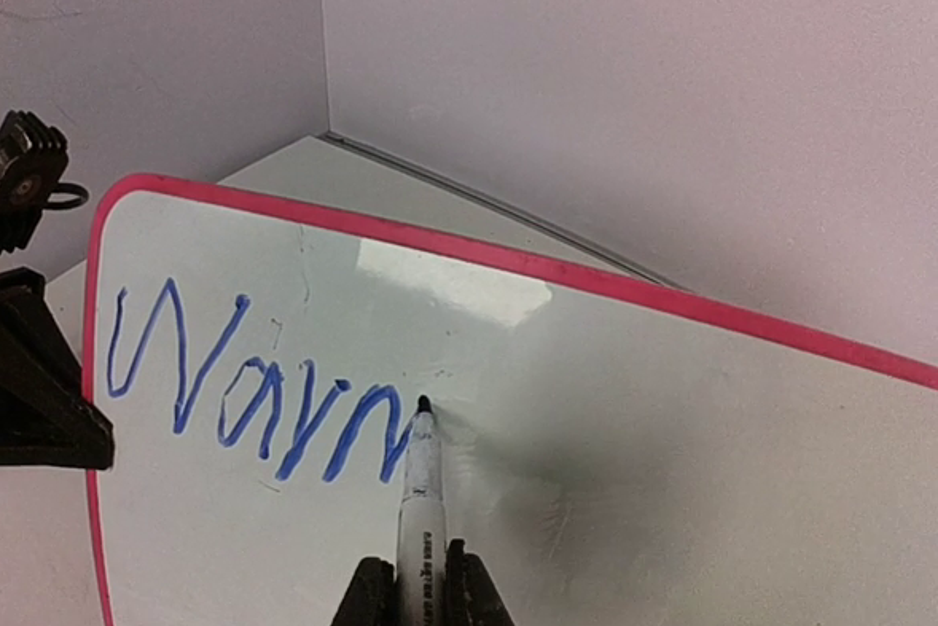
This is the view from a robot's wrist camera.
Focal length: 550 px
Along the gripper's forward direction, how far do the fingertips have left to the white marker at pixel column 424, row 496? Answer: 1.9 cm.
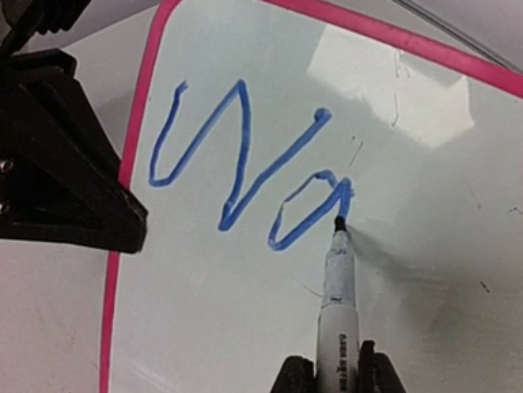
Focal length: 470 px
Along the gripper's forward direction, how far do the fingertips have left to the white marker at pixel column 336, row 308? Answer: 1.8 cm.
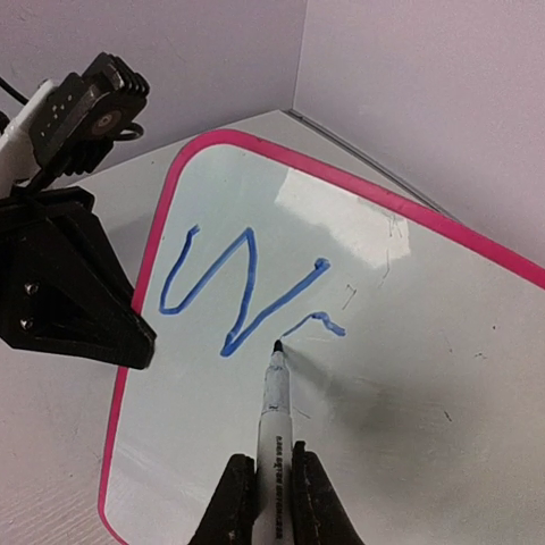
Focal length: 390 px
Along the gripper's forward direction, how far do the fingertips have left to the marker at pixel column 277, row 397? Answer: 2.5 cm.
